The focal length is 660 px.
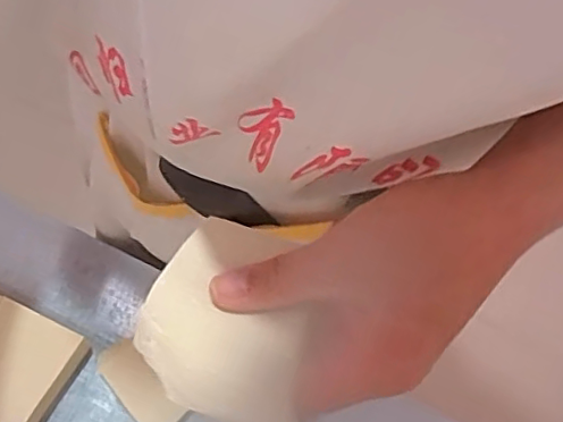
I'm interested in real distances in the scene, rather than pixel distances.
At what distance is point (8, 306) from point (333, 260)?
0.402 meters

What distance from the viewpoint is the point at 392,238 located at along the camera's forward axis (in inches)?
10.91

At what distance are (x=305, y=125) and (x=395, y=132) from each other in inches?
1.55

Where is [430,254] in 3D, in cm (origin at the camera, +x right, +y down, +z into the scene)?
(5.9, 1.8, 27.3)

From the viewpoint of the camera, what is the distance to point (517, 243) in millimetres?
287

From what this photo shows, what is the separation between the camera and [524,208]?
0.930 feet

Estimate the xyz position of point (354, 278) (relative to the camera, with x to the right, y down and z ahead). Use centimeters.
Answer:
(2.9, 2.9, 27.8)

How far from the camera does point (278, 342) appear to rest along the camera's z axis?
28.1 centimetres

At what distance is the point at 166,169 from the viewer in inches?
16.58

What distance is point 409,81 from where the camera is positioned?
245mm

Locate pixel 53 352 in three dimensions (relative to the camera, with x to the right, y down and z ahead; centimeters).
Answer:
(-20.5, 12.7, 56.5)

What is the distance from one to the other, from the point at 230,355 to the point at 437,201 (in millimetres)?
109

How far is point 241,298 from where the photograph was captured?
0.289m

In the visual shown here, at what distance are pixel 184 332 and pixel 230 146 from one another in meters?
0.093

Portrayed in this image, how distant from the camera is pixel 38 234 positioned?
2.105ft

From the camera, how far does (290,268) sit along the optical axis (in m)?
0.288
